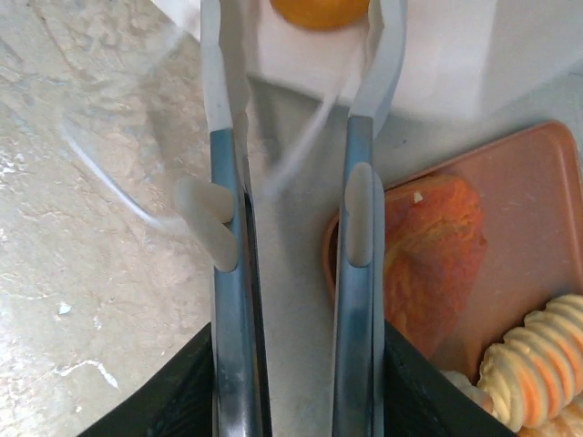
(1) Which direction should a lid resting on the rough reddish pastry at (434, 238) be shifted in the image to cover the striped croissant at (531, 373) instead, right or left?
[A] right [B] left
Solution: [A] right
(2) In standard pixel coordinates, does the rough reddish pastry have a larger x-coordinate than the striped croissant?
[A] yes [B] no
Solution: [B] no
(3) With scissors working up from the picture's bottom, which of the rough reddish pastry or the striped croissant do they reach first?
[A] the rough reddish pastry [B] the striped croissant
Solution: [B] the striped croissant
